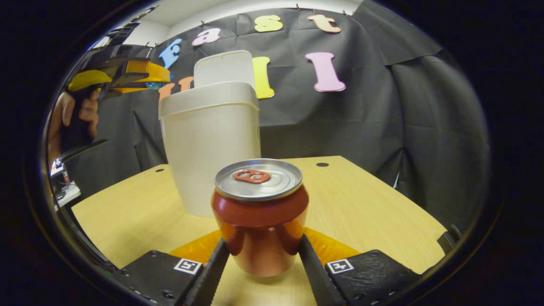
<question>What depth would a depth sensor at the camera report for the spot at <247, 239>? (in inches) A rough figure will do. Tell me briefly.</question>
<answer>Somewhere near 3 inches.</answer>
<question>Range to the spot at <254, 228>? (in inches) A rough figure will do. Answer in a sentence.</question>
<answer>I'd estimate 3 inches.</answer>
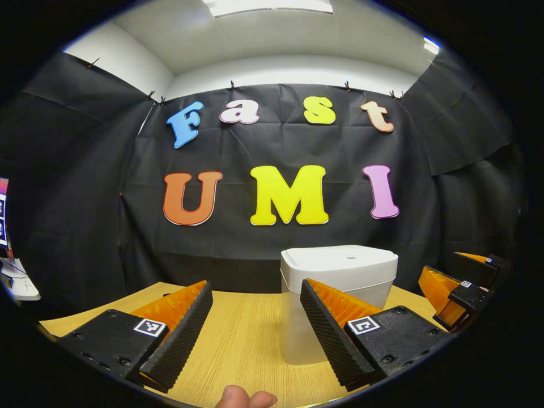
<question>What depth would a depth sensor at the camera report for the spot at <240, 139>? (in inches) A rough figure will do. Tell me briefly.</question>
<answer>Somewhere near 30 inches.</answer>
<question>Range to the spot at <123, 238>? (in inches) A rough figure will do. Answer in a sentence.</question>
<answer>I'd estimate 24 inches.</answer>
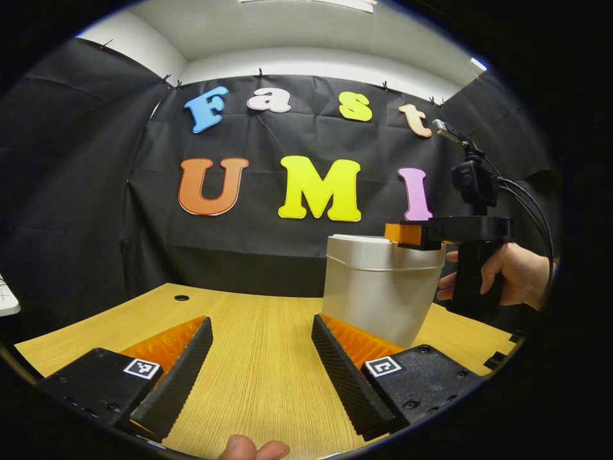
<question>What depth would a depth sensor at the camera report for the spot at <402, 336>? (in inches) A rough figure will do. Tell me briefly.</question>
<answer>Somewhere near 12 inches.</answer>
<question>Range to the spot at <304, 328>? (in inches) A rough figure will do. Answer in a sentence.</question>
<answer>I'd estimate 19 inches.</answer>
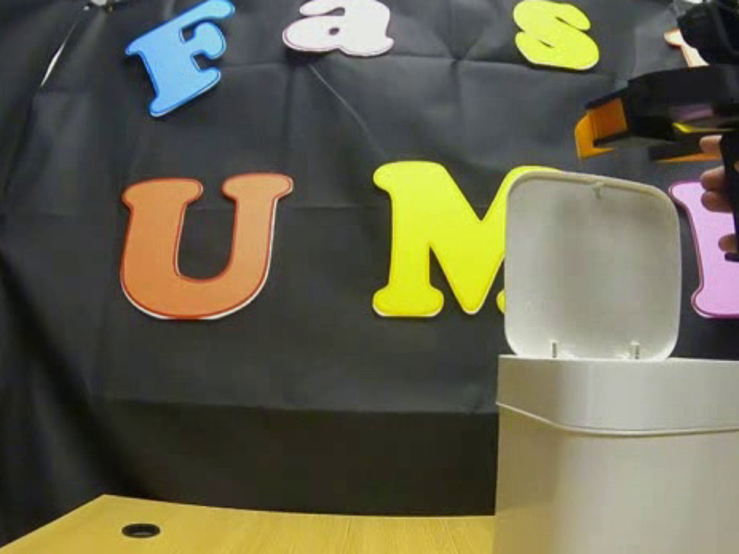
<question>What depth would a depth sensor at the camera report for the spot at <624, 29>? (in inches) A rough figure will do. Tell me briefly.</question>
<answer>Somewhere near 39 inches.</answer>
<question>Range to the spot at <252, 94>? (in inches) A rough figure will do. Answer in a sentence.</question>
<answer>I'd estimate 35 inches.</answer>
